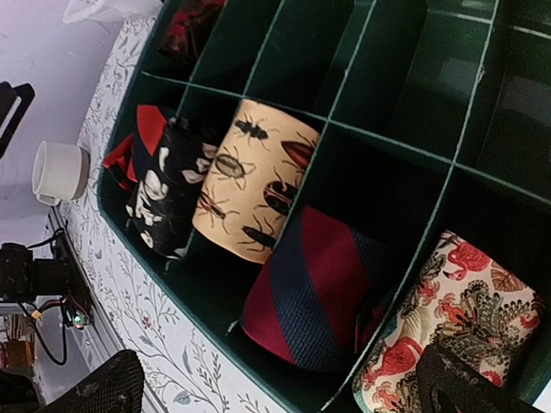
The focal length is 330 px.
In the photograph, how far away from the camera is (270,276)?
0.449 feet

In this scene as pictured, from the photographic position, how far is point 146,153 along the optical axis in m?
0.22

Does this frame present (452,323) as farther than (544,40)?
No

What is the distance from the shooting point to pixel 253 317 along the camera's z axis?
13.6 centimetres

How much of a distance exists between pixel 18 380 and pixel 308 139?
3.83 m

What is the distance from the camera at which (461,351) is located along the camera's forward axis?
0.274 ft

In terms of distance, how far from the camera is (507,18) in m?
0.12

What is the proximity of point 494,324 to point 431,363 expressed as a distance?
0.02m

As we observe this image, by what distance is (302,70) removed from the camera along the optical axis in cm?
20.2

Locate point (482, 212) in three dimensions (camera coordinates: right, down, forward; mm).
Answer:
(110, 4, 152)

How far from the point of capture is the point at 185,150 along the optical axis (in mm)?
172

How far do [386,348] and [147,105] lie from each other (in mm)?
221

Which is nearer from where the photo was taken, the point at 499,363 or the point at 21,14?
the point at 499,363

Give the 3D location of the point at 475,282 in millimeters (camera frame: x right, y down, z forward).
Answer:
(61, 24, 87)

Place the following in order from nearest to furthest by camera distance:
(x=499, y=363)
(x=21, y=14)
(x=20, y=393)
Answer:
(x=499, y=363), (x=21, y=14), (x=20, y=393)

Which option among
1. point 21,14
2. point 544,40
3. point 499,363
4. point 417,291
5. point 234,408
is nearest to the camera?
point 499,363

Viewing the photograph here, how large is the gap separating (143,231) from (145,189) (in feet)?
0.09

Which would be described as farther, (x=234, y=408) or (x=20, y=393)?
(x=20, y=393)

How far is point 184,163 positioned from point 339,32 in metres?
0.14

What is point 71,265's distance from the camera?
1.554 ft

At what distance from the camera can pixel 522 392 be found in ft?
0.24

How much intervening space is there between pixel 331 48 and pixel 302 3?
0.147 feet

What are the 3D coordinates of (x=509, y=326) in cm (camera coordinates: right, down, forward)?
(7.1, 3.7, 7.8)
